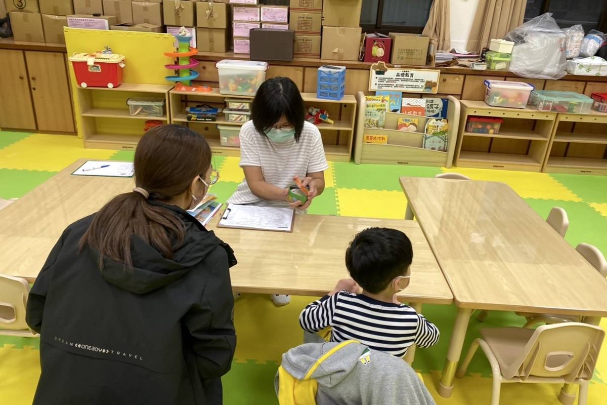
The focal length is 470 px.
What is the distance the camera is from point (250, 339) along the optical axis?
98.0 inches

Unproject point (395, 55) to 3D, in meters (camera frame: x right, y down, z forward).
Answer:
(0.98, -1.55, 4.95)

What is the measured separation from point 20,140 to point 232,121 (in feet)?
7.79

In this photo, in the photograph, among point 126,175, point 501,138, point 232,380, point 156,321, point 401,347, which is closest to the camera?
point 156,321

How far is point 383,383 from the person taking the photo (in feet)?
3.92

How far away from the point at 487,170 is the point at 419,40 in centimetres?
158

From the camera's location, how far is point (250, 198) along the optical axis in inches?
100

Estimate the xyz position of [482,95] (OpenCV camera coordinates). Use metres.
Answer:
(1.96, -1.16, 5.11)

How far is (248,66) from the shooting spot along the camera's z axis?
15.1ft

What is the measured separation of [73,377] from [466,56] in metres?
5.13

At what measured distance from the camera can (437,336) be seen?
1755 millimetres

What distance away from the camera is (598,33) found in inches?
201

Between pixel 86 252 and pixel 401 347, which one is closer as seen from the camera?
pixel 86 252

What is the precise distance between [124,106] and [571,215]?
4.67m

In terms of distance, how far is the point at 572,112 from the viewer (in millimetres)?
4812

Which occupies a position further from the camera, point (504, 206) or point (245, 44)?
point (245, 44)

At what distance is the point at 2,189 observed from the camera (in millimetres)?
3963

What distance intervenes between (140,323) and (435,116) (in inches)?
180

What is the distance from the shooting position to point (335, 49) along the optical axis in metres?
4.95

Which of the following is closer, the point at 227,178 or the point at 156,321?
the point at 156,321

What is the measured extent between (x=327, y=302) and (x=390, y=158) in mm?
3601

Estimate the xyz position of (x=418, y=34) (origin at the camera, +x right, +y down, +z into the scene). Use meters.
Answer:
(1.36, -1.98, 5.52)

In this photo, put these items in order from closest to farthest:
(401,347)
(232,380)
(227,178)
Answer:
1. (401,347)
2. (232,380)
3. (227,178)
